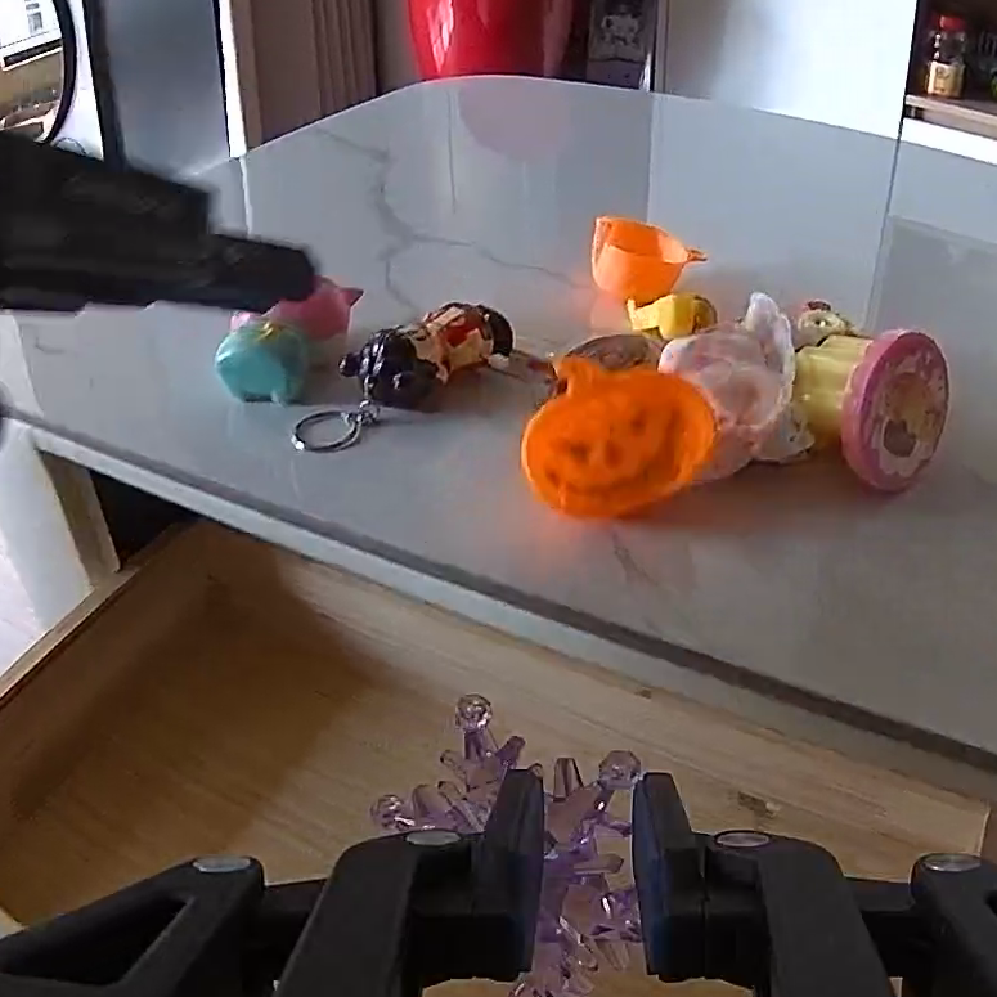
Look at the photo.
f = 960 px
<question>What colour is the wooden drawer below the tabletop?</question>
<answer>The drawer is light brown.</answer>
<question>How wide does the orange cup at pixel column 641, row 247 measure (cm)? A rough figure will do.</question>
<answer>4 centimeters</answer>
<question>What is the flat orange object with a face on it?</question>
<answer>It is a toy shaped like a jack-o'-lantern pumpkin.</answer>
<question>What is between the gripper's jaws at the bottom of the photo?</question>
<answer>A clear purple snowflake-like ornament</answer>
